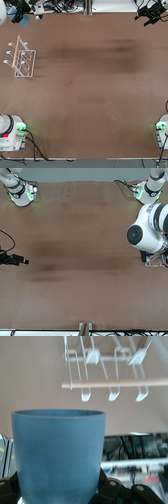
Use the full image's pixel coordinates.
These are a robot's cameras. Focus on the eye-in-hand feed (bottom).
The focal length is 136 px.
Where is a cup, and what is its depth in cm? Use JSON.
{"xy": [58, 455], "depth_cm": 9.1}
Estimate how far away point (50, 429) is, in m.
0.09
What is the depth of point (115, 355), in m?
0.39
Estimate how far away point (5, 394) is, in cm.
52.0
